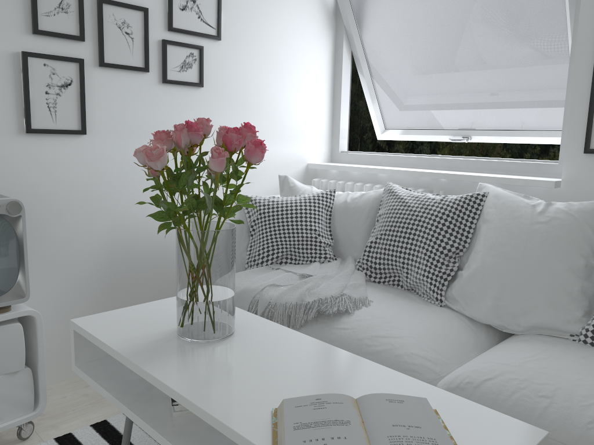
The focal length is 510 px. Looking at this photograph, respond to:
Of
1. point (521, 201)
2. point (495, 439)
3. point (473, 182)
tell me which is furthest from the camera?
point (473, 182)

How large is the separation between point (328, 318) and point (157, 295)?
1035 millimetres

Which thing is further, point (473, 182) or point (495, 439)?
point (473, 182)

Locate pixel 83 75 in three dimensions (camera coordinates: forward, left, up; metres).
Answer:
(2.10, 0.87, 0.60)

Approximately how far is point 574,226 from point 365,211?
36.1 inches

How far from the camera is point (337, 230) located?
2449 mm

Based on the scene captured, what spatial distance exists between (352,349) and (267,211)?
0.89 m

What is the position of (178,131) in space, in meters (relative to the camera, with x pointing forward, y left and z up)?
(1.25, 0.29, 0.22)

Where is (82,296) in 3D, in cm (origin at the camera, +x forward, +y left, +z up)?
(225, 94, -32)

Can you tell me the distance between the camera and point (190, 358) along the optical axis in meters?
1.28

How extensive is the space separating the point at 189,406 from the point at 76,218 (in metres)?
1.37

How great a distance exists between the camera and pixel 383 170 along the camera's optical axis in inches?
108

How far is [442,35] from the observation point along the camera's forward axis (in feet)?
9.04

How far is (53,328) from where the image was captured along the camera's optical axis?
2176mm

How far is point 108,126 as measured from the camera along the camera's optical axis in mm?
2227

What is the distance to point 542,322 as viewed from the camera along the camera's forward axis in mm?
1681

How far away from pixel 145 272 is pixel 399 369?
4.51 ft

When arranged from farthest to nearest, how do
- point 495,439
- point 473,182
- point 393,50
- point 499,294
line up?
point 393,50 > point 473,182 > point 499,294 > point 495,439

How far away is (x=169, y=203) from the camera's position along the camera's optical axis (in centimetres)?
123

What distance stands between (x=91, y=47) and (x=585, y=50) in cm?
201

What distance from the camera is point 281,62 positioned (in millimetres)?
2865

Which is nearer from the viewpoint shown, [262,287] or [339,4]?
[262,287]

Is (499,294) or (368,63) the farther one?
(368,63)
